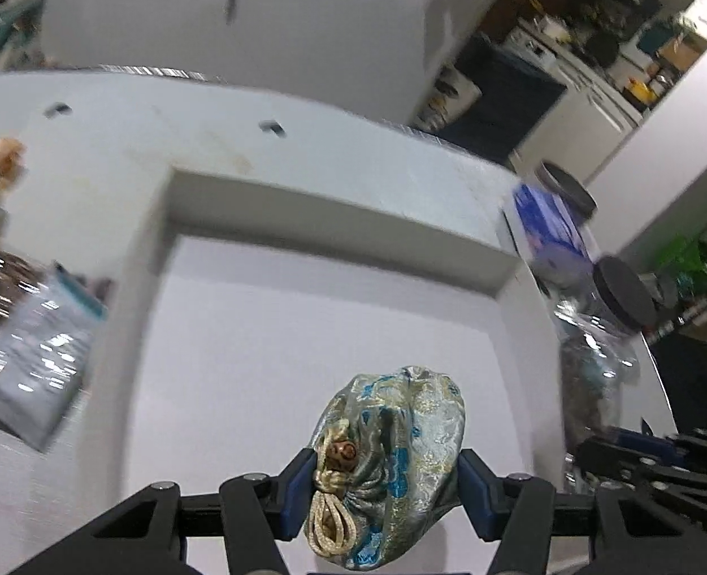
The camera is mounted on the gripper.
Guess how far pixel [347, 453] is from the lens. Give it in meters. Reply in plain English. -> The depth of pixel [347, 453] is 0.130 m.
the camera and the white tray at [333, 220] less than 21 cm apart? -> No
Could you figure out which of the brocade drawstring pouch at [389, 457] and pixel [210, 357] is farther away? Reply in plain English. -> Comparing pixel [210, 357] and the brocade drawstring pouch at [389, 457], the more distant object is pixel [210, 357].
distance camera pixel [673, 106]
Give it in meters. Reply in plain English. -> The depth of pixel [673, 106] is 1.327 m.
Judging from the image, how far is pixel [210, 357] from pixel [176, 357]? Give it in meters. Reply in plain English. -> The actual distance between pixel [210, 357] and pixel [176, 357] is close to 0.023 m.
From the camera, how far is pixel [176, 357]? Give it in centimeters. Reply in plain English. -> In this image, the depth of pixel [176, 357] is roughly 24.8 cm.
